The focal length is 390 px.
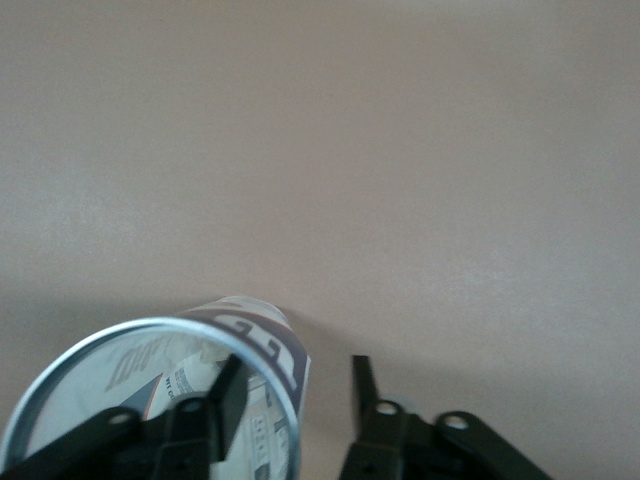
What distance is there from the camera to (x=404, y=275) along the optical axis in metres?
0.319

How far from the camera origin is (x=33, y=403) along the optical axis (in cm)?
14.5

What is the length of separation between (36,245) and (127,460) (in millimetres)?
272

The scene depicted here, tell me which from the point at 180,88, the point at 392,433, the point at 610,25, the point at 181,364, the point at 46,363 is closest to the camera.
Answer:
the point at 392,433

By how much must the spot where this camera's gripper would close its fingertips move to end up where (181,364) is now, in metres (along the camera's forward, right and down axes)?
(0.036, -0.063, 0.000)

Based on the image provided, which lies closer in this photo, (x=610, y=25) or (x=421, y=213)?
(x=421, y=213)

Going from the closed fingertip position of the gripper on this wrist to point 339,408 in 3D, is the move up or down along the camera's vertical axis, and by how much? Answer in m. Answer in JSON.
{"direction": "down", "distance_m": 0.066}

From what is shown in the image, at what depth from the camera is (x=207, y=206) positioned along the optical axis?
0.317 metres

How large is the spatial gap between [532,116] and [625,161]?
9.3 centimetres

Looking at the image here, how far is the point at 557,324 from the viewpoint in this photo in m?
0.321

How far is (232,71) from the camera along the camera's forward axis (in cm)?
33.4

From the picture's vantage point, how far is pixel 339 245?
12.58 inches

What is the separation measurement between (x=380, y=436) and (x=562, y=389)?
11.18 inches

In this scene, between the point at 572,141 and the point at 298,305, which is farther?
the point at 572,141

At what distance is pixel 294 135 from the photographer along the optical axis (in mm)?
330

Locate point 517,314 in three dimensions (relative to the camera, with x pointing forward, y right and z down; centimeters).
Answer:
(32.0, 16.1, 5.8)

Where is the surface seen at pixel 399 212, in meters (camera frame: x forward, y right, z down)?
(0.326, 0.064, -0.027)

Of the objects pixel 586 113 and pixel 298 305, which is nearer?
pixel 298 305

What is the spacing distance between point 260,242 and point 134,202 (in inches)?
4.25

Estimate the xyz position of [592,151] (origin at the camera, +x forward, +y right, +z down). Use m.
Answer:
(0.344, 0.241, -0.083)

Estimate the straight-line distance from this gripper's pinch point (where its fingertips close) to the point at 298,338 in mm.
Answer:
144

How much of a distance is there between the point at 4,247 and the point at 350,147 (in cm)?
28.9

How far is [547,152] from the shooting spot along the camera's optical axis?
1.120 feet

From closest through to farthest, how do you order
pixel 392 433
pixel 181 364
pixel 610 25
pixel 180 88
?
pixel 392 433 < pixel 181 364 < pixel 180 88 < pixel 610 25

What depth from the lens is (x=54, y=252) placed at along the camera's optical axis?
1.001ft

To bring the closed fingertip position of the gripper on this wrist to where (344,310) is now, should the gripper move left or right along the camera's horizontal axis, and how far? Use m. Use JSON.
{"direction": "right", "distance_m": 0.028}

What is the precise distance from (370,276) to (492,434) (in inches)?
8.41
